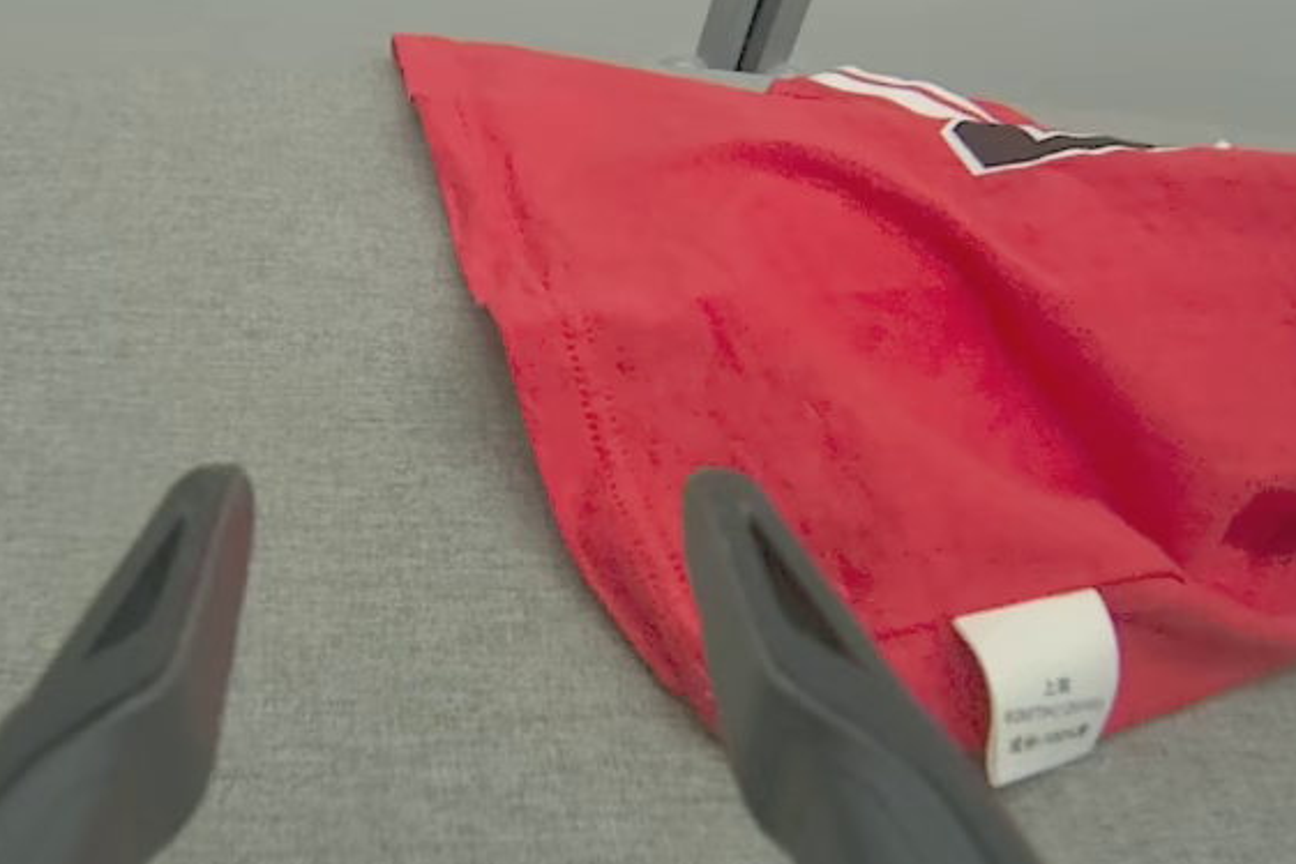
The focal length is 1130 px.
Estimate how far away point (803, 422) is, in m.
0.214
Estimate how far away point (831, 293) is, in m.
0.245
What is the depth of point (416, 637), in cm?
20.6
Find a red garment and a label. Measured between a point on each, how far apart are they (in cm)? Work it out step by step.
Red garment: at (1073, 360), depth ≈ 23.6 cm
Label: at (1043, 643), depth ≈ 18.9 cm
Difference across the image ≈ 5.8 cm
Depth difference = 23.6 - 18.9 = 4.7 cm
Straight-line distance = √(difference across the image² + depth difference²) = √(5.8² + 4.7²) = 7.5 cm
